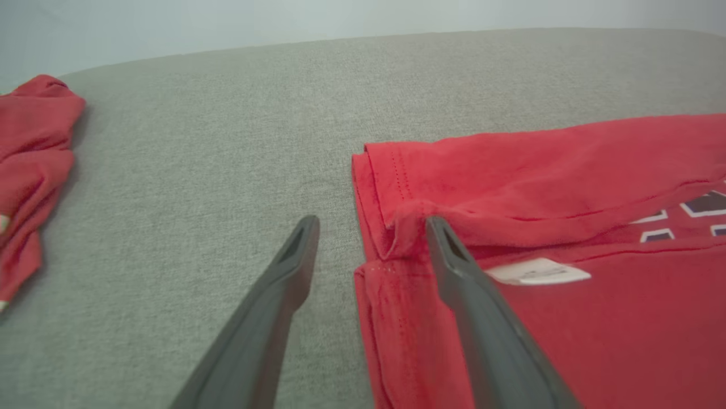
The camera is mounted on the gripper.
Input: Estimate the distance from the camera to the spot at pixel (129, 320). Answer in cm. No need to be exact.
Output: About 12 cm.
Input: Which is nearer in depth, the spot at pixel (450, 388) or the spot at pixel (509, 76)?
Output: It looks like the spot at pixel (450, 388) is nearer.
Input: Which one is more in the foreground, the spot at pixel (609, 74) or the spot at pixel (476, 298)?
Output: The spot at pixel (476, 298) is nearer the lens.
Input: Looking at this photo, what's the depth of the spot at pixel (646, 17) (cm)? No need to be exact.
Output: It's roughly 53 cm from the lens.
